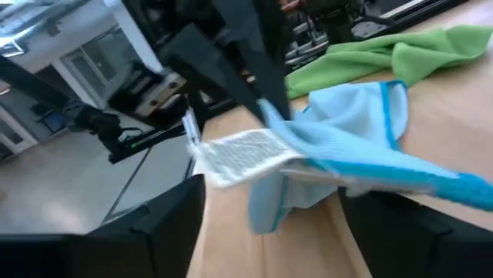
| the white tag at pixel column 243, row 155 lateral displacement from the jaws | left: 1.2 centimeters |
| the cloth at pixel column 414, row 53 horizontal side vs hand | right |
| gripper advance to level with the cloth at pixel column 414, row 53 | 26.5 centimeters |
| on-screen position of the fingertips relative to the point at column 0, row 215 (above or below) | above |
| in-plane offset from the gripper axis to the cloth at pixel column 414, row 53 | right: 21.9 centimeters; up: 4.8 centimeters |
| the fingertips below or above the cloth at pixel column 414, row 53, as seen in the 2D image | below |
